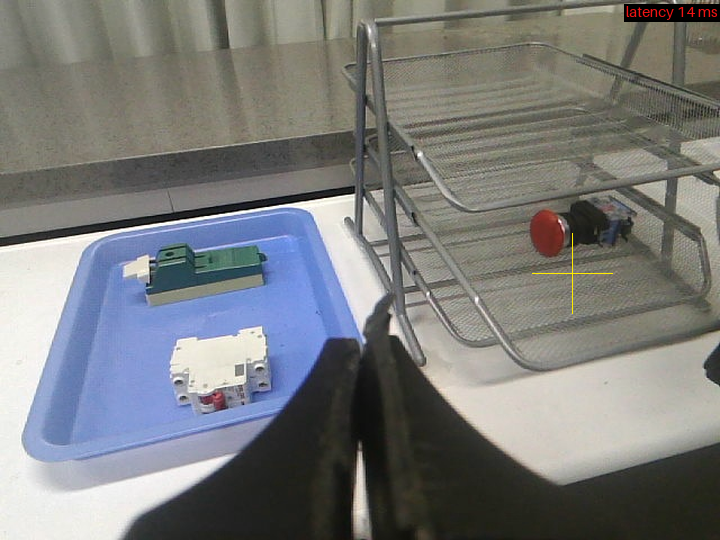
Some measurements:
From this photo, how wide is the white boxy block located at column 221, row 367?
roughly 7.6 centimetres
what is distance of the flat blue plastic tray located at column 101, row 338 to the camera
roughly 53.3 centimetres
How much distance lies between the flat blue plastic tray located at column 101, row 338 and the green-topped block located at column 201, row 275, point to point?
roughly 11.0 centimetres
